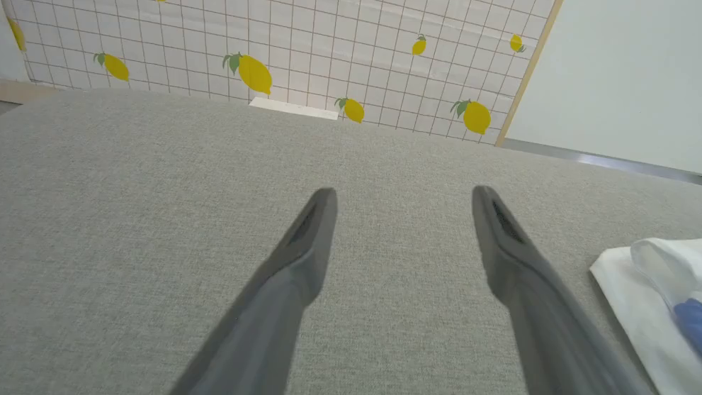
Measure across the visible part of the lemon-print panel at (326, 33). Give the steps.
Real size ≈ 124.8 cm
Edges: (19, 26), (538, 38)
Size in the image = √((538 - 19)² + (38 - 26)²) = 519 px
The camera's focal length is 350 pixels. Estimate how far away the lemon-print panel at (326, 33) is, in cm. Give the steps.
Distance from the camera = focal length × real size / size in the image = 350 × 124.8 / 519 = 84.2 cm
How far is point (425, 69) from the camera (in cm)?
87.6
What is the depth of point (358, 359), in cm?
18.1
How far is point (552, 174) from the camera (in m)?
0.399
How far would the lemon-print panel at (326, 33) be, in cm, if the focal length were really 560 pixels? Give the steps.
Distance from the camera = focal length × real size / size in the image = 560 × 124.8 / 519 = 134.7 cm
